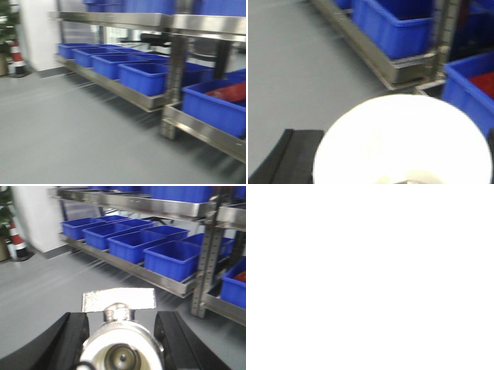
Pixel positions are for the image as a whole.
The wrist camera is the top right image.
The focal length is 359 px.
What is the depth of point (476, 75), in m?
1.262
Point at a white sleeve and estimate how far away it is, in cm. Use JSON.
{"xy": [402, 151], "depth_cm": 10.8}
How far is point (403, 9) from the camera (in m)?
1.740
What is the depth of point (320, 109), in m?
1.574
